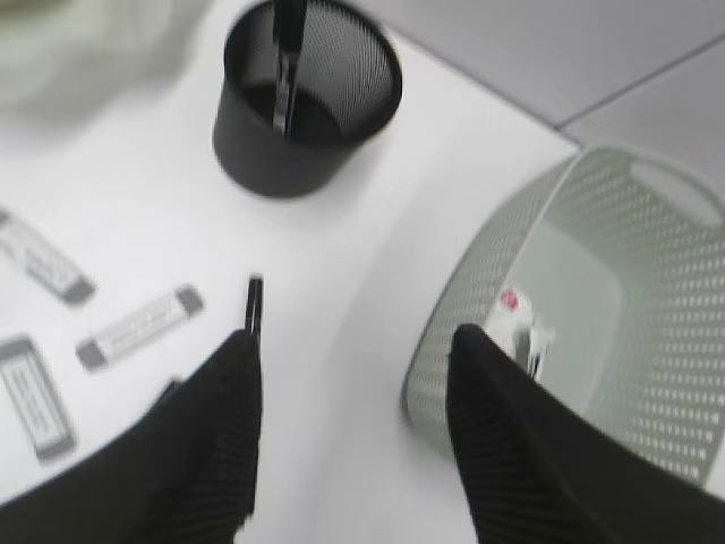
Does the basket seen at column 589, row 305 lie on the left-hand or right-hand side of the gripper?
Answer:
right
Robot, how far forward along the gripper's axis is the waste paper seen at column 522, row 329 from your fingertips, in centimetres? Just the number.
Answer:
19.6
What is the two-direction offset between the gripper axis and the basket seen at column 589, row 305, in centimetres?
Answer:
16.4 right / 12.2 down
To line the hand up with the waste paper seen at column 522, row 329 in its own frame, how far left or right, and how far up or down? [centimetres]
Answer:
10.6 right / 11.7 down
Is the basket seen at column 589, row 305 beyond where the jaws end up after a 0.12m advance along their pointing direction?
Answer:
yes
